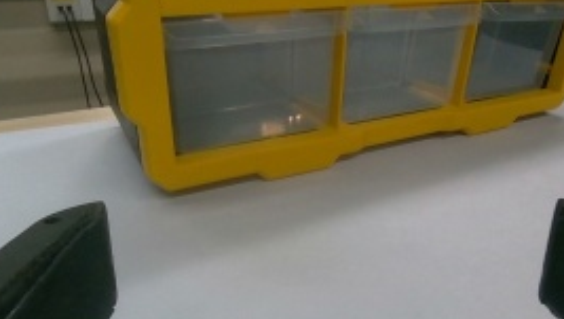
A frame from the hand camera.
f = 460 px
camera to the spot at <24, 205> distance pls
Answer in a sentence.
The camera sees the spot at <24, 205> at a depth of 27.2 centimetres.
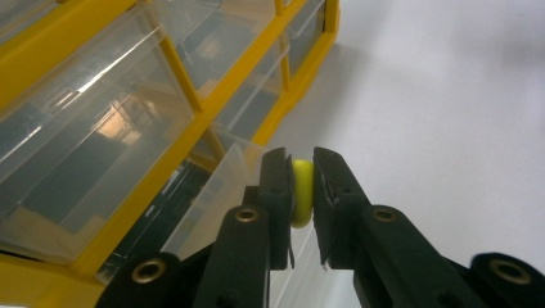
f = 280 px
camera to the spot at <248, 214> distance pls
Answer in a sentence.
The camera sees the spot at <248, 214> at a depth of 7.3 centimetres.
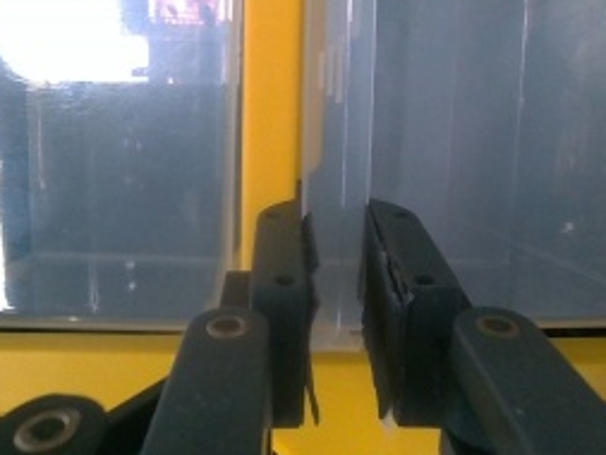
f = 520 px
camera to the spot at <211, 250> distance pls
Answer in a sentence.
The camera sees the spot at <211, 250> at a depth of 9.7 centimetres.
